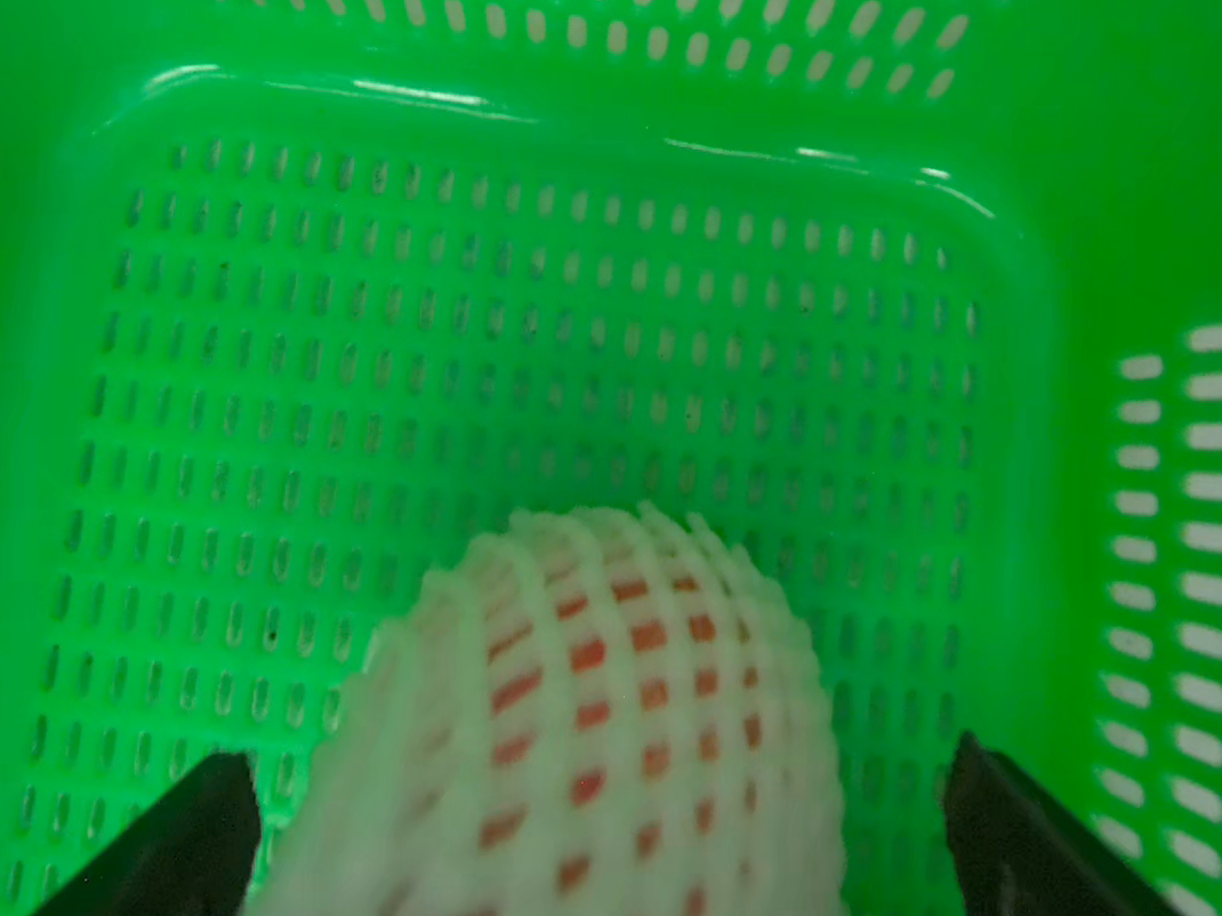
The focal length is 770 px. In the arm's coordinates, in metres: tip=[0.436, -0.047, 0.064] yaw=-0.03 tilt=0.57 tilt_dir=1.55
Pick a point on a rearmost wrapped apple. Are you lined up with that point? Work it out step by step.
Rearmost wrapped apple: at (594, 676)
Spot straight below the gripper: (608, 785)
Offset right in the image ≈ -0.002 m
Offset up in the image ≈ 0.011 m
Image right, in the arm's axes = (cos(yaw), sin(yaw)) = (cos(-0.03), sin(-0.03)) = (1.000, -0.030)
Image up, in the arm's axes = (-sin(yaw), cos(yaw)) = (0.030, 1.000)
Move = offset right · image right + offset up · image up = -0.002 · (1.000, -0.030) + 0.011 · (0.030, 1.000) = (-0.002, 0.011) m
Target = tip + move = (0.436, -0.047) + (-0.002, 0.011) = (0.434, -0.036) m
Distance to move = √((-0.002)² + 0.011²) = 0.011 m
Lined up (within 0.02 m)? 0.011 < 0.02, so yes
